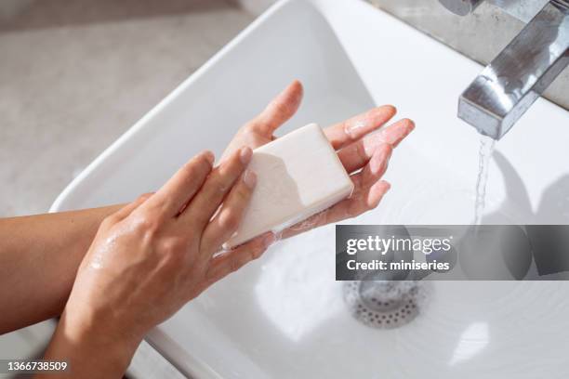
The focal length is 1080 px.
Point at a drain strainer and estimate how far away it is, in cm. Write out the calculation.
Position in the image: (382, 302)
Edge pixels: (344, 298), (417, 305)
Size in pixels = √((417 - 344)² + (305 - 298)²) = 73 px
Actual size ≈ 5.7 cm
Distance = focal length × actual size / size in pixels = 1080 × 5.7 / 73 = 84.3 cm
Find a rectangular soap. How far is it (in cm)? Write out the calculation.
Position in the image: (292, 182)
Edge pixels: (229, 247), (329, 143)
Size in pixels = √((329 - 229)² + (247 - 143)²) = 144 px
Actual size ≈ 10.2 cm
Distance = focal length × actual size / size in pixels = 1080 × 10.2 / 144 = 76.5 cm
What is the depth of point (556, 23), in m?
0.718
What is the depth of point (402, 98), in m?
0.899
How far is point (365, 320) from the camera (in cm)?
83.0
